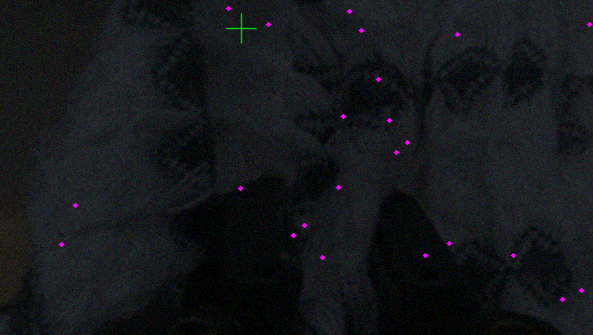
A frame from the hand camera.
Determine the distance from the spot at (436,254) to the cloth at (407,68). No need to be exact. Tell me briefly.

It's about 3 centimetres.

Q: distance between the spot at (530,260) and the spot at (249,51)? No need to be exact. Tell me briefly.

5 centimetres

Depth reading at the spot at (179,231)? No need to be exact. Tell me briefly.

The camera is 9 centimetres from the spot at (179,231).

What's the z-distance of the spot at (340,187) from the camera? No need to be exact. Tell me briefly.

10 centimetres or so.

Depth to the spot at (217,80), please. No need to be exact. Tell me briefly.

Its depth is about 10 centimetres.

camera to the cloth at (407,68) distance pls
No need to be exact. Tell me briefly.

Approximately 10 centimetres.

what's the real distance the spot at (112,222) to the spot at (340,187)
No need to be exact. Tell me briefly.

approx 3 centimetres

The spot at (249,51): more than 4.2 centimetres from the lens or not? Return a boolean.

true

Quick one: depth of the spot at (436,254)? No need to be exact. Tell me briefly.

It's roughly 8 centimetres from the lens.

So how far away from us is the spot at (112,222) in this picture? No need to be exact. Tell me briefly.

About 9 centimetres from the camera.

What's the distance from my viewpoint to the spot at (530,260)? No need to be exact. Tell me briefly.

Estimated at 10 centimetres.

